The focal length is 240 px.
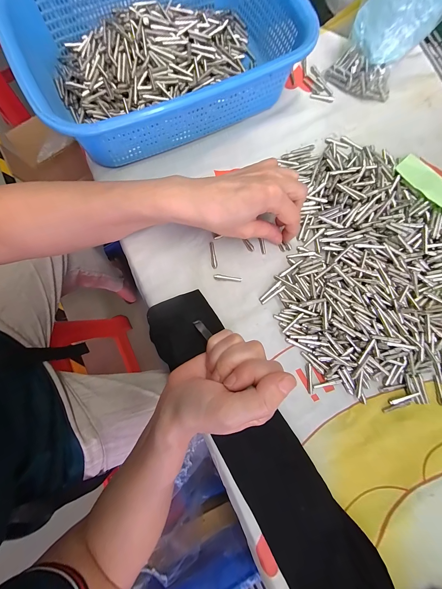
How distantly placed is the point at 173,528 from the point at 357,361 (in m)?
0.734

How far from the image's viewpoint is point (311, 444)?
0.230 meters

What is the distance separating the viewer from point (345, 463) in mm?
229

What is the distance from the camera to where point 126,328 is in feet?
3.069

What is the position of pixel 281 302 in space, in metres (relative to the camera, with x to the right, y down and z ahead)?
(0.064, 0.009, 0.259)

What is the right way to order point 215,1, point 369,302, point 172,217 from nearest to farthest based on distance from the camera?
point 172,217 < point 369,302 < point 215,1

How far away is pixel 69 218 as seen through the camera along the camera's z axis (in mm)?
225

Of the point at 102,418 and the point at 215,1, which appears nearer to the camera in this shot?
the point at 215,1

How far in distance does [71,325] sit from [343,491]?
671 millimetres

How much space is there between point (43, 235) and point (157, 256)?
108mm

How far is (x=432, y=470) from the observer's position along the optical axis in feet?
0.751

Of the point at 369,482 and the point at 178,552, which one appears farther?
the point at 178,552

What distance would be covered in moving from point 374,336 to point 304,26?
0.323 m

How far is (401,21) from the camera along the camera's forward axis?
259 mm

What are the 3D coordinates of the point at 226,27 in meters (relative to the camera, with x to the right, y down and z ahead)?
(0.007, -0.337, 0.307)

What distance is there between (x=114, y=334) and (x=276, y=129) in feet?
2.442

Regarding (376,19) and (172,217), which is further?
(376,19)

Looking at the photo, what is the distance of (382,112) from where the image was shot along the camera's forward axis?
31.1cm

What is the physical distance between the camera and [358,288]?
25.7 cm

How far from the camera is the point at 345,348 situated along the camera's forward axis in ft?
0.802

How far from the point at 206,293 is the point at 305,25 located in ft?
0.958

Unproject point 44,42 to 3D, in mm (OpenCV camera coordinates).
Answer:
(-199, -284, 274)

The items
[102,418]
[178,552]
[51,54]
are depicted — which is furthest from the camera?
[178,552]
